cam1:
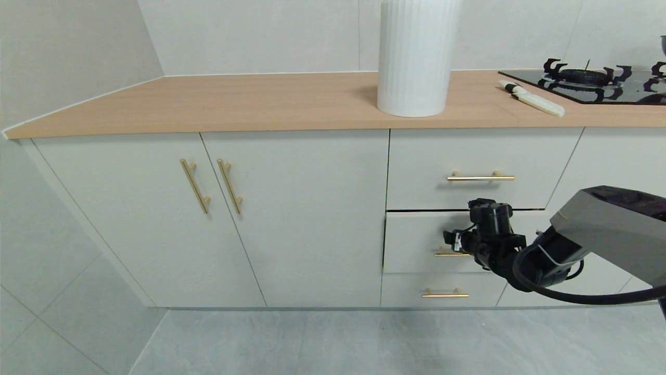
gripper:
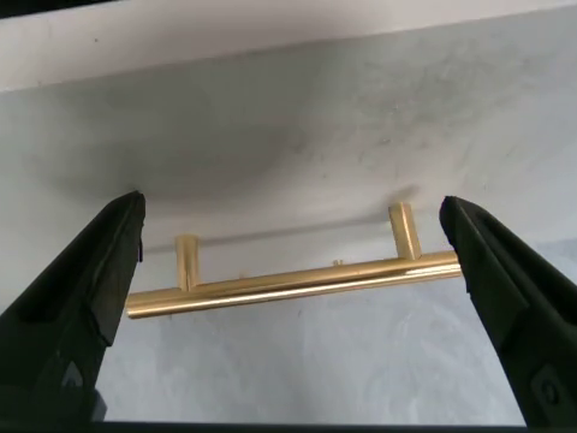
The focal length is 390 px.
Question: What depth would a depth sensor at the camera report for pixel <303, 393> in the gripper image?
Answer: 55.8 cm

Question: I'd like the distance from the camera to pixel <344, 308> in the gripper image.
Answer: 59.4 cm

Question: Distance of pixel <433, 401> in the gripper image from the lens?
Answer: 55.2 cm

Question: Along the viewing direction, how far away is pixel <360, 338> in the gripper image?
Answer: 57.9 cm

